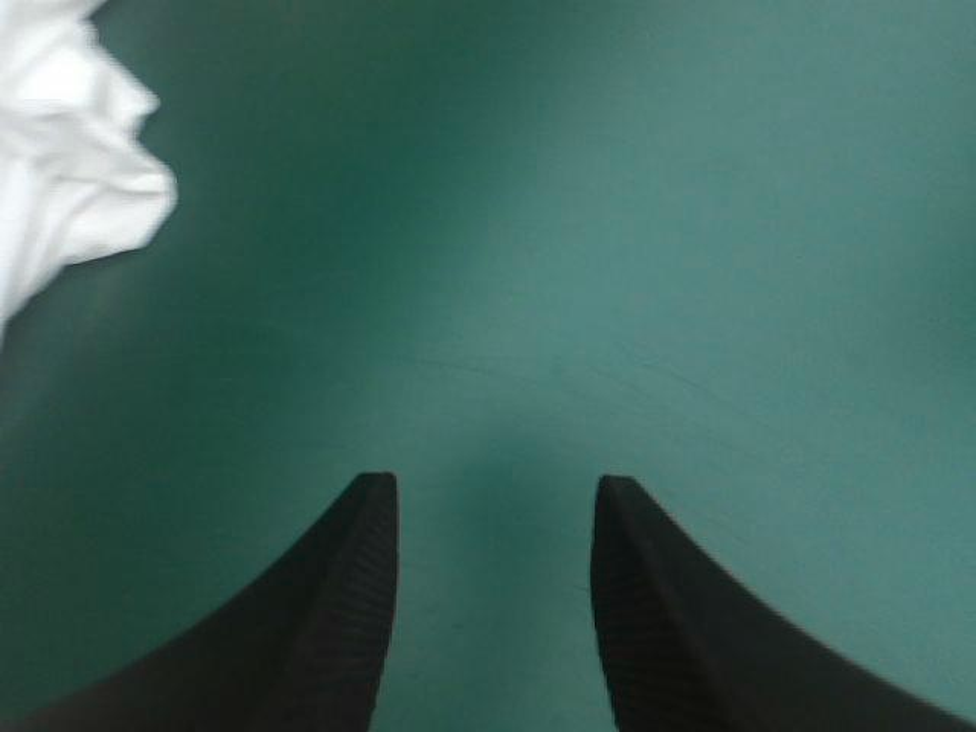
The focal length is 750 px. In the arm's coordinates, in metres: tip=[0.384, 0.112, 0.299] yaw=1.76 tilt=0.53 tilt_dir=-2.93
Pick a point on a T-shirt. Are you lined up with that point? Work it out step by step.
T-shirt: at (61, 170)
Where the gripper would land: (492, 486)
Offset right in the image ≈ -0.200 m
Offset up in the image ≈ 0.140 m
Image right, in the arm's axes = (cos(yaw), sin(yaw)) = (cos(1.76), sin(1.76)) = (-0.188, 0.982)
Image up, in the arm's axes = (-sin(yaw), cos(yaw)) = (-0.982, -0.188)
Move = offset right × image right + offset up × image up = -0.200 × (-0.188, 0.982) + 0.140 × (-0.982, -0.188) = (-0.100, -0.223) m
Target = tip + move = (0.384, 0.112) + (-0.100, -0.223) = (0.284, -0.111) m
Length of the move = √((-0.100)² + (-0.223)²) = 0.244 m
Lined up (within 0.02 m)? 0.244 ≥ 0.02, so no
